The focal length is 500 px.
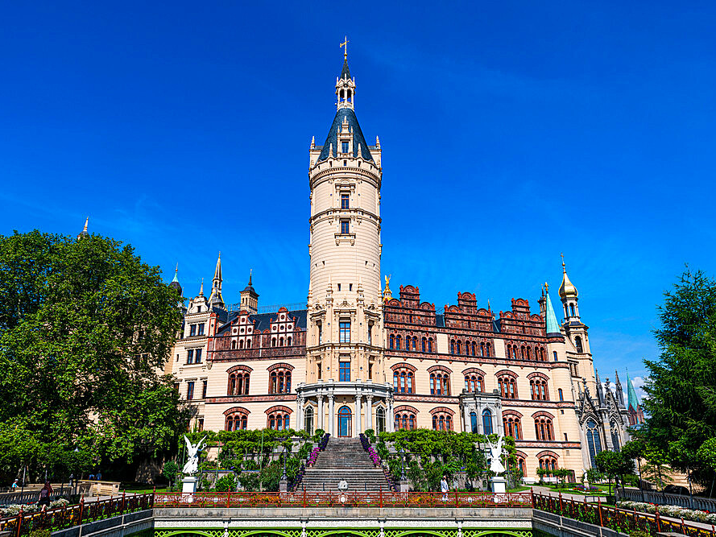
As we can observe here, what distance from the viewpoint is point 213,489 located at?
110ft

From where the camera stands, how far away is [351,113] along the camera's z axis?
2387 inches

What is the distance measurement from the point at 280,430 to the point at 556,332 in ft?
105

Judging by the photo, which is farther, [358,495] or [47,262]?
[47,262]

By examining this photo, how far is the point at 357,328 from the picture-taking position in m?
49.7

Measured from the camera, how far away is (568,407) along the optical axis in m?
53.2

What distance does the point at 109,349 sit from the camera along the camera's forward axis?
32.8m

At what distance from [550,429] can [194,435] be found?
1388 inches

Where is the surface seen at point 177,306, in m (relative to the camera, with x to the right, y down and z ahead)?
(-14.75, 3.10, 40.71)

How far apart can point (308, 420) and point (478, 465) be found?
16.7 m

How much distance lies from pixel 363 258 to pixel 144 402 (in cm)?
2637

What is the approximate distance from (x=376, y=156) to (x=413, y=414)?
29.2 m

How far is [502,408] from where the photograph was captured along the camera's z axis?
5152 cm

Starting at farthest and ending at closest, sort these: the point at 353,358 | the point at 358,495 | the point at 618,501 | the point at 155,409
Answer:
the point at 353,358
the point at 155,409
the point at 618,501
the point at 358,495

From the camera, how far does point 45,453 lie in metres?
27.5

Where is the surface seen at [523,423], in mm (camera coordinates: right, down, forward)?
(16707, 15769, 51647)

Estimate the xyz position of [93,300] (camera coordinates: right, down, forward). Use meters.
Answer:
(-17.56, 2.14, 32.83)

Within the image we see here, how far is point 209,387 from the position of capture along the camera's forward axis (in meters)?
51.5

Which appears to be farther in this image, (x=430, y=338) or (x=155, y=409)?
(x=430, y=338)

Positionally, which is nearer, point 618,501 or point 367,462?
point 618,501

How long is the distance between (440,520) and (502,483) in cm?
687

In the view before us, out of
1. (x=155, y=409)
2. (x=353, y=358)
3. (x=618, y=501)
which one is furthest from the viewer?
(x=353, y=358)

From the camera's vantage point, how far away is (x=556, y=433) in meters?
52.5
